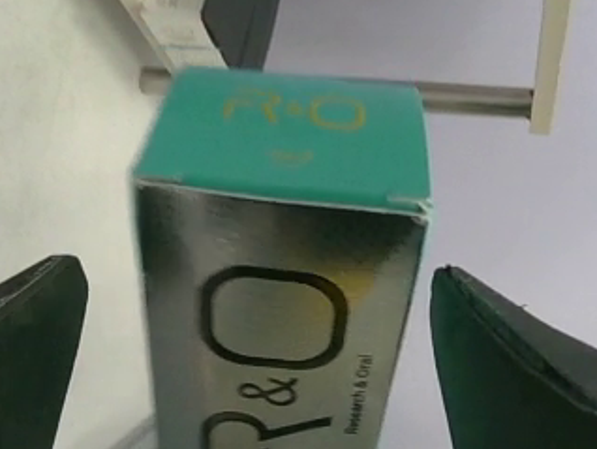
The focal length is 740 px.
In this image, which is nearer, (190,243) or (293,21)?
(190,243)

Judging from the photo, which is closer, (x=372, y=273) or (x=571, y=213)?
(x=372, y=273)

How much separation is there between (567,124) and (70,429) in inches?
20.84

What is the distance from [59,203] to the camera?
1.812ft

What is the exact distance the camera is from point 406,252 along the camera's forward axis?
0.107 meters

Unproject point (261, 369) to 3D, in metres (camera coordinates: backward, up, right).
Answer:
(-0.128, -0.025, -0.006)

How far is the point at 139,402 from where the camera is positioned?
2.355ft

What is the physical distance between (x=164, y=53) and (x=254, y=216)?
477mm

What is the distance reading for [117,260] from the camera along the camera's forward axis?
2.112 ft

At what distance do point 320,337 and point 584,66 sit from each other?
0.660m

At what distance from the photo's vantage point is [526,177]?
28.84 inches

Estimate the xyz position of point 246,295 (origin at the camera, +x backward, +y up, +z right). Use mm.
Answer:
(-117, -11, -8)

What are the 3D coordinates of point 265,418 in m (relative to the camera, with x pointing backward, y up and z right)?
(-0.137, -0.035, -0.006)

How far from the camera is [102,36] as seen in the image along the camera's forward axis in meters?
0.577

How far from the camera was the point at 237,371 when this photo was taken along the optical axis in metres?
0.129

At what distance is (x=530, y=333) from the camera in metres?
0.105

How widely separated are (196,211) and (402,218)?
29 millimetres

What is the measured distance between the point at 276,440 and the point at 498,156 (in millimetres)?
637

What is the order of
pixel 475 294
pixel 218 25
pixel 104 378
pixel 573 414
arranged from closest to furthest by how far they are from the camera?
pixel 573 414
pixel 475 294
pixel 218 25
pixel 104 378

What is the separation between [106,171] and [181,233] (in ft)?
1.708

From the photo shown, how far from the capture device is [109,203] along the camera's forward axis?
621 mm

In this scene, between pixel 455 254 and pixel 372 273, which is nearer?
pixel 372 273

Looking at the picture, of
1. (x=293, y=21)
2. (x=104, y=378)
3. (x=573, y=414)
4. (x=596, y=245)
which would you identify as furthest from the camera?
(x=293, y=21)
